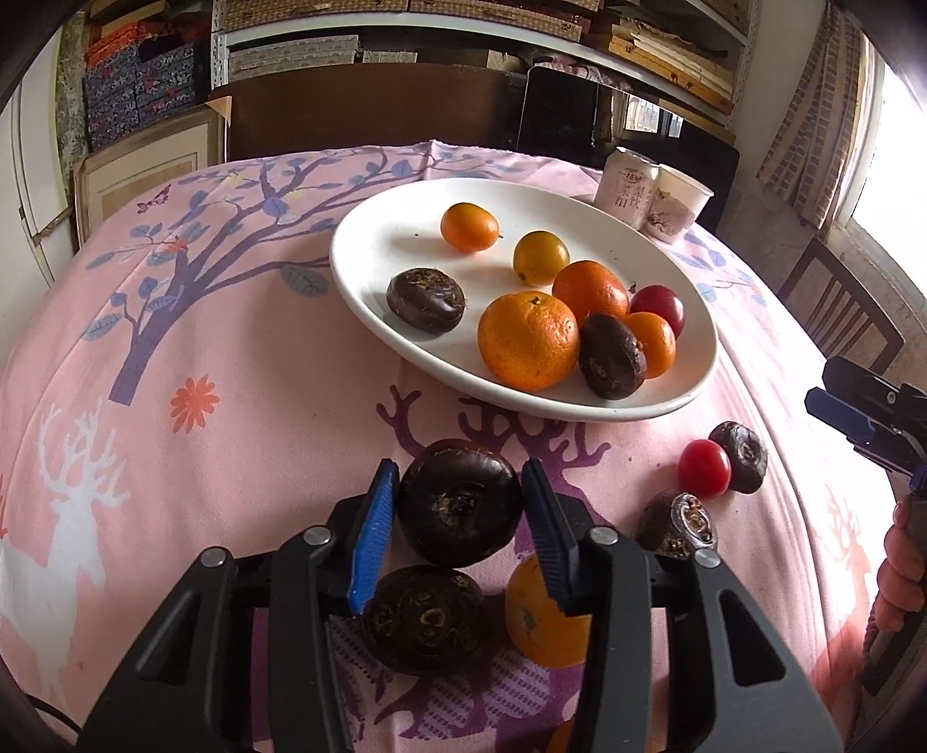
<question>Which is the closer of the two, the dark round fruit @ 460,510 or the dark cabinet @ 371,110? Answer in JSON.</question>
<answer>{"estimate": "dark round fruit"}</answer>
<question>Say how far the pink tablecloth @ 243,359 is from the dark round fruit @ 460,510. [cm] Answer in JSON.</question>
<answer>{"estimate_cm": 14.0}</answer>
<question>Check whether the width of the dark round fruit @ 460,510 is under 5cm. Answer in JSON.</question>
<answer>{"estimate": true}</answer>
